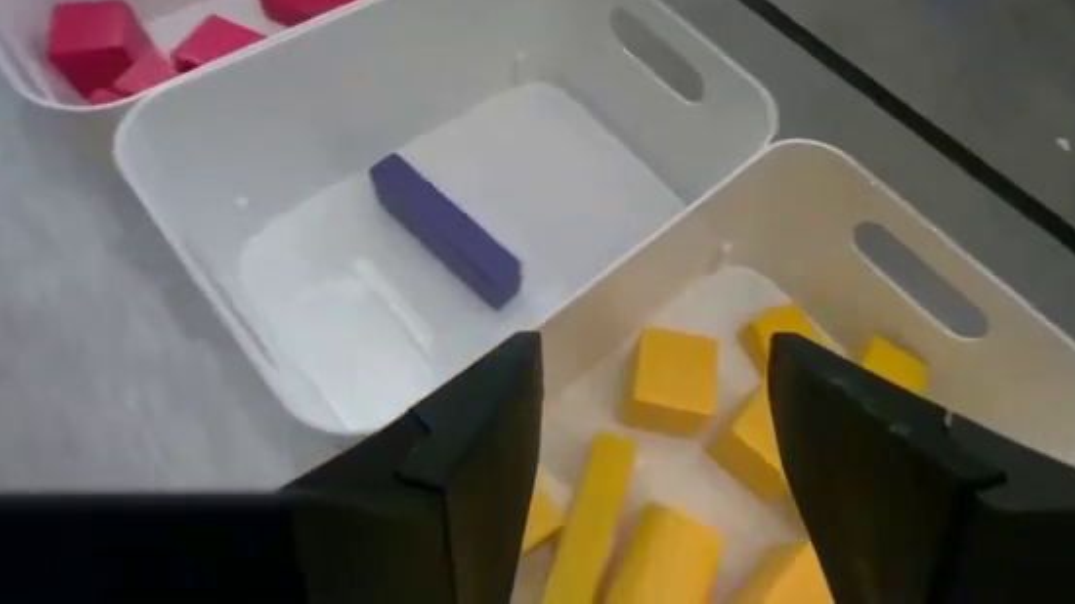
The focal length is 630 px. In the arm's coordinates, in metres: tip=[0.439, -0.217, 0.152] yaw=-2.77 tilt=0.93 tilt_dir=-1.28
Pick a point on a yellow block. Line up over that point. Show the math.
Yellow block: at (585, 544)
Spot straight below the gripper: (580, 499)
Offset right in the image ≈ 0.002 m
Offset up in the image ≈ -0.014 m
Image right, in the arm's axes = (cos(yaw), sin(yaw)) = (cos(-2.77), sin(-2.77)) = (-0.932, -0.363)
Image up, in the arm's axes = (-sin(yaw), cos(yaw)) = (0.363, -0.932)
Move = offset right * image right + offset up * image up = 0.002 * (-0.932, -0.363) + (-0.014) * (0.363, -0.932) = (-0.007, 0.012) m
Goal = tip + move = (0.439, -0.217) + (-0.007, 0.012) = (0.432, -0.205) m
Length of the move = sqrt((-0.007)^2 + 0.012^2) = 0.014 m
Lined up to begin with (within 0.02 m)? 0.014 < 0.02, so yes
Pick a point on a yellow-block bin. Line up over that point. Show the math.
Yellow-block bin: at (673, 388)
Spot straight below the gripper: (580, 499)
Offset right in the image ≈ 0.033 m
Offset up in the image ≈ 0.039 m
Image right, in the arm's axes = (cos(yaw), sin(yaw)) = (cos(-2.77), sin(-2.77)) = (-0.932, -0.363)
Image up, in the arm's axes = (-sin(yaw), cos(yaw)) = (0.363, -0.932)
Move = offset right * image right + offset up * image up = 0.033 * (-0.932, -0.363) + 0.039 * (0.363, -0.932) = (-0.017, -0.048) m
Goal = tip + move = (0.439, -0.217) + (-0.017, -0.048) = (0.422, -0.265) m
Length of the move = sqrt((-0.017)^2 + (-0.048)^2) = 0.051 m
Lined up to begin with (within 0.02 m)? 0.051 >= 0.02, so no
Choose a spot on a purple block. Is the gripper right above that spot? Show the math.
Purple block: at (421, 206)
Spot straight below the gripper: (580, 499)
Offset right in the image ≈ -0.067 m
Offset up in the image ≈ 0.112 m
Image right, in the arm's axes = (cos(yaw), sin(yaw)) = (cos(-2.77), sin(-2.77)) = (-0.932, -0.363)
Image up, in the arm's axes = (-sin(yaw), cos(yaw)) = (0.363, -0.932)
Move = offset right * image right + offset up * image up = -0.067 * (-0.932, -0.363) + 0.112 * (0.363, -0.932) = (0.103, -0.080) m
Goal = tip + move = (0.439, -0.217) + (0.103, -0.080) = (0.542, -0.297) m
Length of the move = sqrt(0.103^2 + (-0.080)^2) = 0.130 m
Lined up (within 0.02 m)? 0.130 >= 0.02, so no
